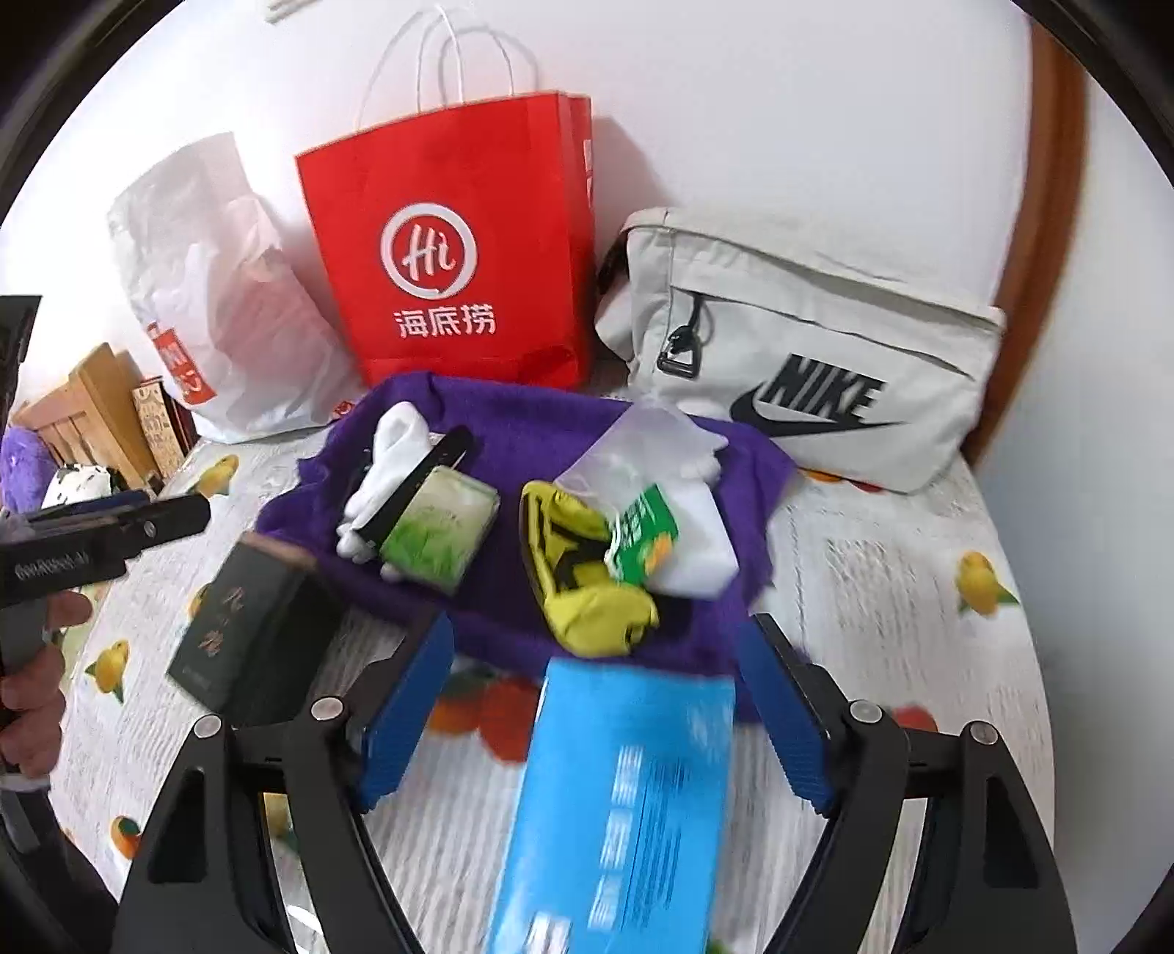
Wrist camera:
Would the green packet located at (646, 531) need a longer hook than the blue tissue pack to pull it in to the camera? yes
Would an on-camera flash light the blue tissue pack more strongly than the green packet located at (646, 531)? yes
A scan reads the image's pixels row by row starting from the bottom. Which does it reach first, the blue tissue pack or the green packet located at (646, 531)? the blue tissue pack
